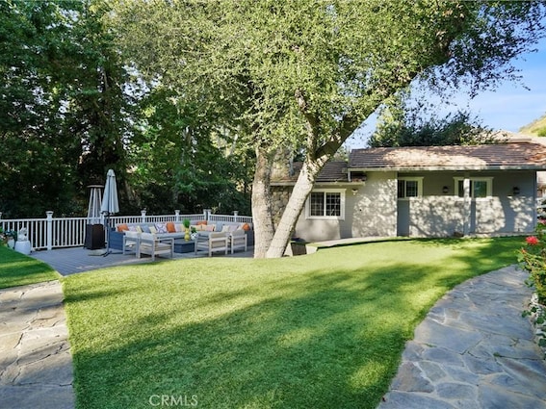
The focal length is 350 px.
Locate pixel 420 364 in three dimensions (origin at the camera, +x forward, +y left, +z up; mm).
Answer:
(3240, -1381, -1498)

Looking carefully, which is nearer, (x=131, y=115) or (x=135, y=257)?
(x=135, y=257)

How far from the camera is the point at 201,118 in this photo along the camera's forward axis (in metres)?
14.9

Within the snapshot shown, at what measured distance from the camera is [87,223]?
1286 cm

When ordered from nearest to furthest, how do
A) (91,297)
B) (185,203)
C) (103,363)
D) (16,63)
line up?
(103,363), (91,297), (16,63), (185,203)

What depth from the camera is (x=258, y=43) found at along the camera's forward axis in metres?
7.56

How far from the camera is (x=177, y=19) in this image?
31.4 feet

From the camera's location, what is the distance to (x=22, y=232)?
36.4 ft

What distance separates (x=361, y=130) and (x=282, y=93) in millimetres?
3189

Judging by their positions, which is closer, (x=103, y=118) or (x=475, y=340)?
(x=475, y=340)

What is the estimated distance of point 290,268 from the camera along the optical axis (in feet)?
25.0

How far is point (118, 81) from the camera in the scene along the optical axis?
16145 millimetres

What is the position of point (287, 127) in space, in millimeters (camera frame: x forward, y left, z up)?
(7888, -330, 1753)

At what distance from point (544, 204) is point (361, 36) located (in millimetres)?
16558

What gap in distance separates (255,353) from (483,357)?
7.41 feet

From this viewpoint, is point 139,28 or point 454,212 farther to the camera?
point 454,212

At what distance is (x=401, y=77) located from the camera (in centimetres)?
774

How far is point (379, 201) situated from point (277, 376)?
1198 cm

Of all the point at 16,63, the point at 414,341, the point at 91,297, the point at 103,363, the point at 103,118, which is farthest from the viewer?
the point at 103,118

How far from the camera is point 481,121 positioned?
73.8 feet

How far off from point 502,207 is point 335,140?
8.83 m

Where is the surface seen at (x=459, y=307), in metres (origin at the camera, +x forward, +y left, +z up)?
(4.93, -2.66, -1.47)

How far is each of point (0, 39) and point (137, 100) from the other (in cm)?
535
